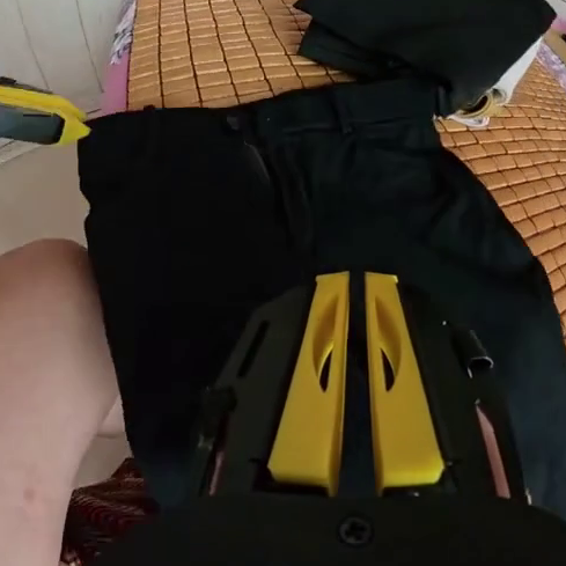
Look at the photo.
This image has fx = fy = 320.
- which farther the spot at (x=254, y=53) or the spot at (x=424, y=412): the spot at (x=254, y=53)
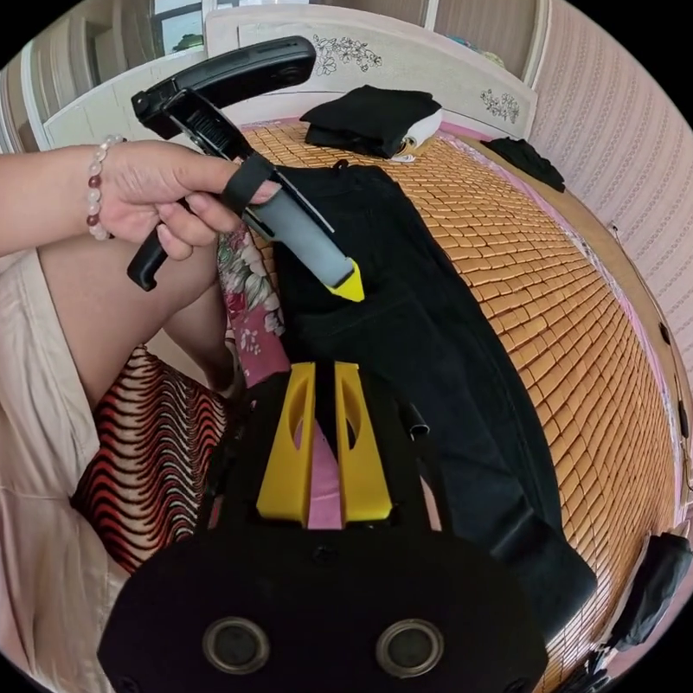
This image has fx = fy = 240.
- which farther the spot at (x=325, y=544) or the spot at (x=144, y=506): the spot at (x=144, y=506)
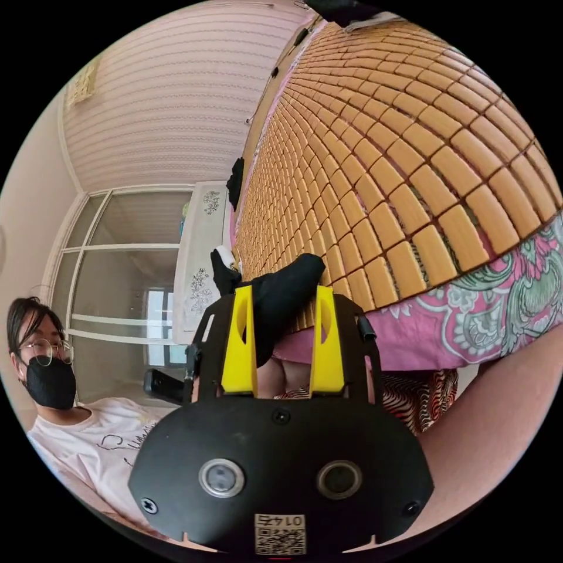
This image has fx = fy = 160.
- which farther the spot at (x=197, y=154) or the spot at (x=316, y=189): the spot at (x=197, y=154)
